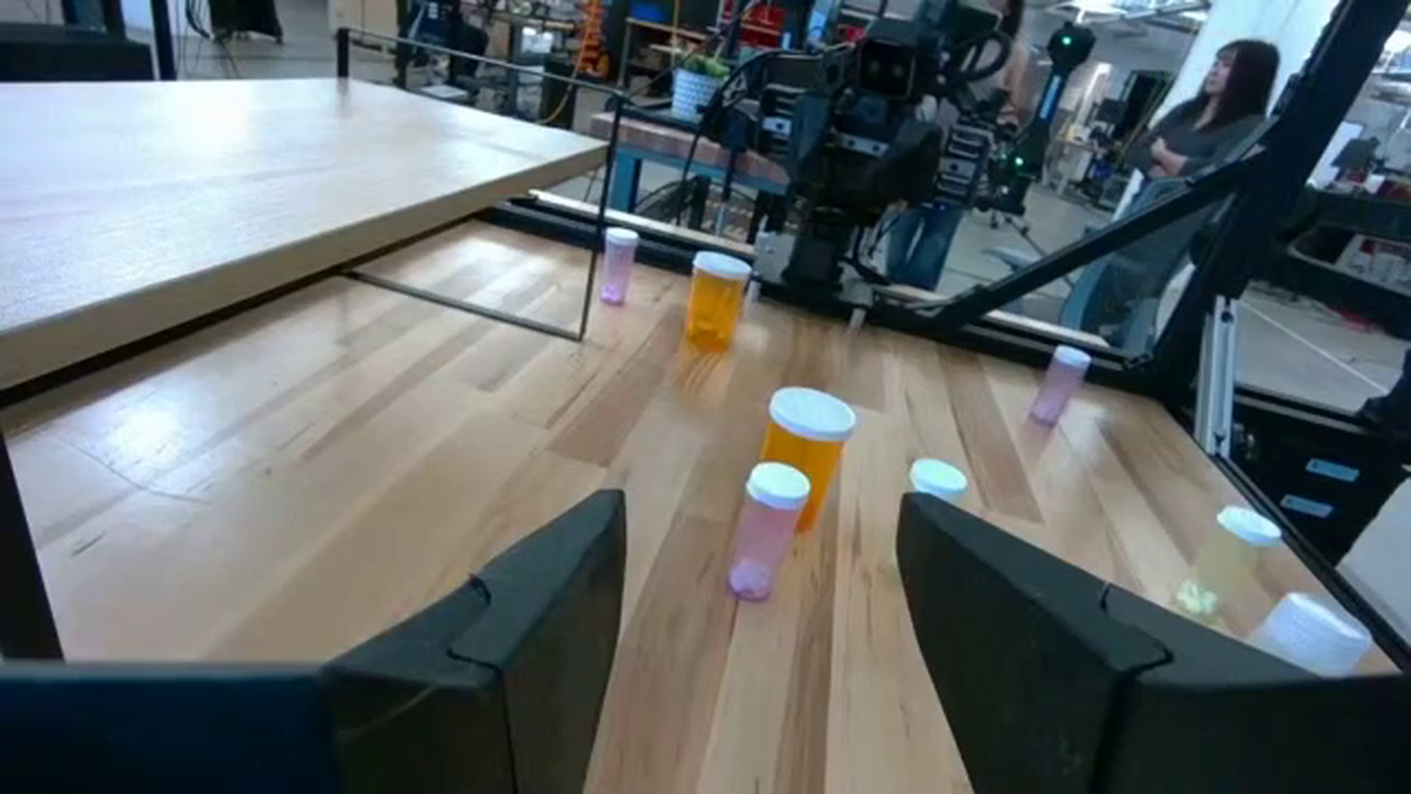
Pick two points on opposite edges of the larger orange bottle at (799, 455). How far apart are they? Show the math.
Actual size ≈ 4.0 cm
Edge pixels: (763, 442), (837, 470)
Size in the image = √((837 - 763)² + (470 - 442)²) = 79 px
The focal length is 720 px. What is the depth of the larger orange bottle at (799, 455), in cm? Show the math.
Depth = focal length × actual size / size in the image = 720 × 4.0 / 79 = 36.5 cm
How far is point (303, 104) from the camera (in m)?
0.384
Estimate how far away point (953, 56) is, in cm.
56.8
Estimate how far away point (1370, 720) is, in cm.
4.0
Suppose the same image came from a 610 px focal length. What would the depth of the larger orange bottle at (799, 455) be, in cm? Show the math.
Depth = focal length × actual size / size in the image = 610 × 4.0 / 79 = 30.9 cm
